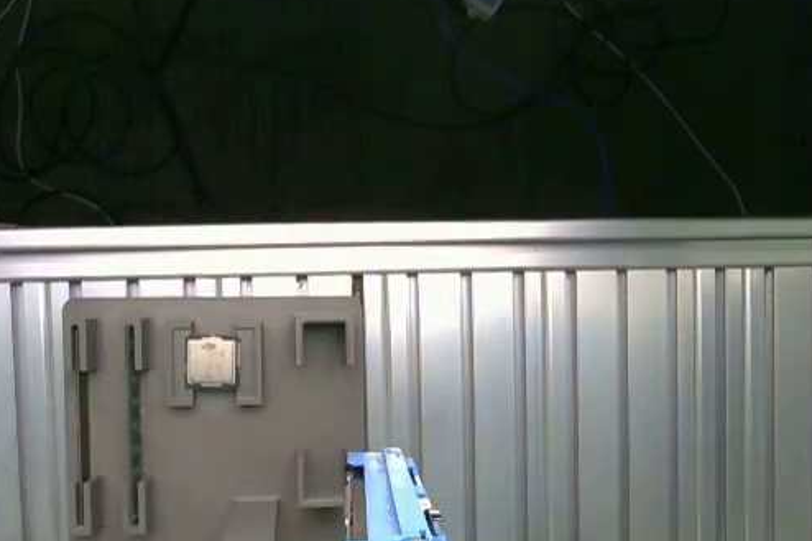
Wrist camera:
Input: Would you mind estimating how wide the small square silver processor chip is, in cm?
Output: 3.5
